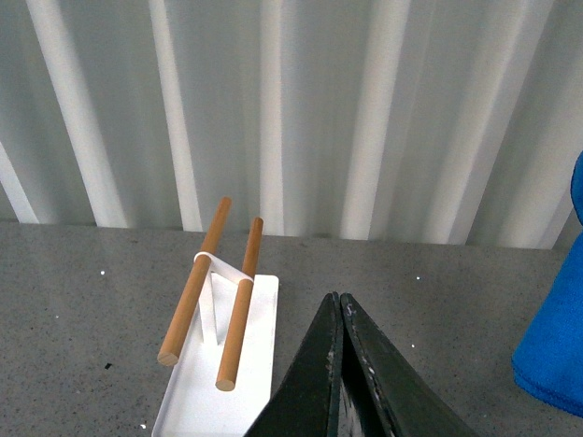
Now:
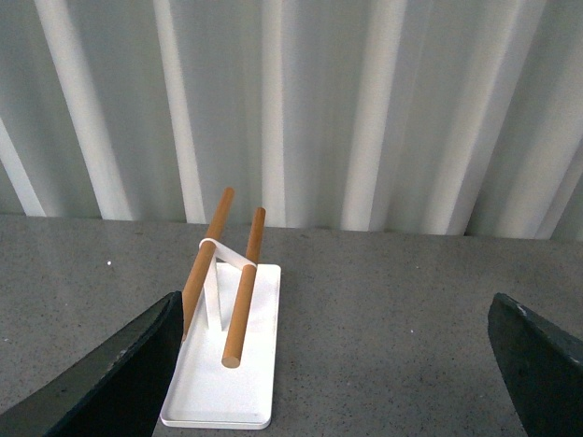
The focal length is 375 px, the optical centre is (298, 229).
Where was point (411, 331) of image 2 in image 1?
[412, 345]
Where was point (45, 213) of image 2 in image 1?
[38, 220]
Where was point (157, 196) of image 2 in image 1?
[153, 203]
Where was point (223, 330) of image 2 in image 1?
[219, 344]
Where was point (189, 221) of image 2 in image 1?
[185, 229]
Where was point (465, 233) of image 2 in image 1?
[467, 243]
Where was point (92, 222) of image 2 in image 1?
[87, 230]
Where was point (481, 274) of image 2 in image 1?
[483, 285]
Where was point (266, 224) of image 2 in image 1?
[264, 233]
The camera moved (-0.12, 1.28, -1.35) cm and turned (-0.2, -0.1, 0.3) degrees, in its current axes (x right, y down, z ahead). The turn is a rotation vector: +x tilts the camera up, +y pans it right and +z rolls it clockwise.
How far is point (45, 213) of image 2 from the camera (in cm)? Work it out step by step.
In image 1: (38, 220)
Lens distortion: small
Without the rotation = (38, 220) rotated by (0.2, 0.1, -0.3) degrees = (39, 220)
Disparity in y = 220 - 213 = 7 px, too small to triangulate
Depth by eye ≈ 66.7 cm
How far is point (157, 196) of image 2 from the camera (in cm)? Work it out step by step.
In image 1: (153, 203)
Lens distortion: small
Without the rotation = (153, 203) rotated by (0.2, 0.1, -0.3) degrees = (154, 202)
Disparity in y = 202 - 196 = 6 px, too small to triangulate
Depth by eye ≈ 69.1 cm
